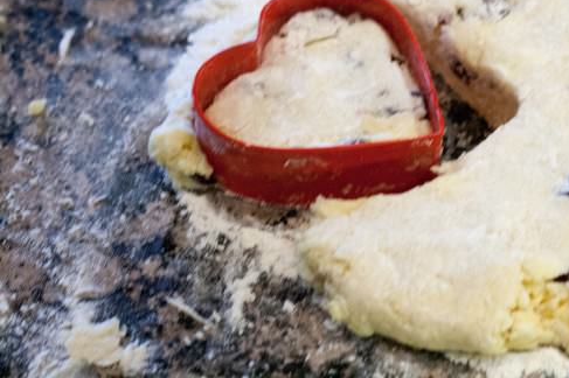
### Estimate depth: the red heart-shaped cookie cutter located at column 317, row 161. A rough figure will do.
30 cm

